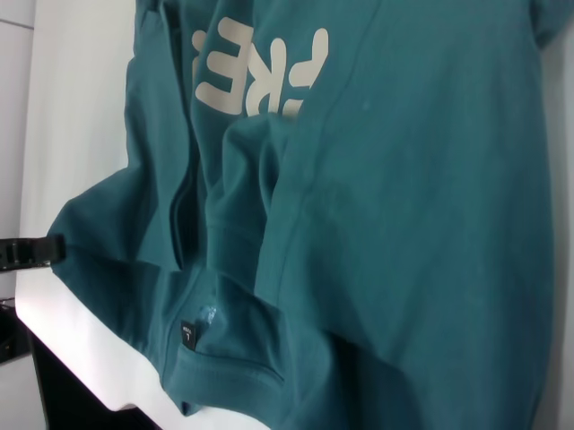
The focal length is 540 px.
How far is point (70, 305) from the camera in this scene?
0.607 metres

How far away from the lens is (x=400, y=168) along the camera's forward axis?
22.5 cm

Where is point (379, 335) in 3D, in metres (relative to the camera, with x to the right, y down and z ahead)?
(0.037, 0.050, 0.232)

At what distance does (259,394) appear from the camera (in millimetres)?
299

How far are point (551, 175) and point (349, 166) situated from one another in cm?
8.5

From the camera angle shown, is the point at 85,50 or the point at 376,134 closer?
the point at 376,134

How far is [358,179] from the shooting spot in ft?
0.792

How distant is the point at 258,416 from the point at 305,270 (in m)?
0.099

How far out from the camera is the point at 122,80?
0.520 m

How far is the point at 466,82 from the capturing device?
20.2 centimetres

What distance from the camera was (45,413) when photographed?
72.4 centimetres

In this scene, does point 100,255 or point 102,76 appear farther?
point 102,76

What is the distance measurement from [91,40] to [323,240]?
1.524ft

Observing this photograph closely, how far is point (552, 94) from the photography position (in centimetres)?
19.2

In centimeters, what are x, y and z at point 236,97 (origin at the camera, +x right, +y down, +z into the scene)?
(-3.5, -7.5, 33.7)

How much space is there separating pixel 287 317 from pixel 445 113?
0.408 feet

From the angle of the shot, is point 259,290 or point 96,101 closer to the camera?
point 259,290

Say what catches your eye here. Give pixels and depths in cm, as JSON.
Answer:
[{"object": "label", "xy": [187, 335], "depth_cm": 31.1}, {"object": "dark drop", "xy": [80, 412], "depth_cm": 67.3}, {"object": "letters", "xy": [260, 71], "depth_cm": 31.9}]
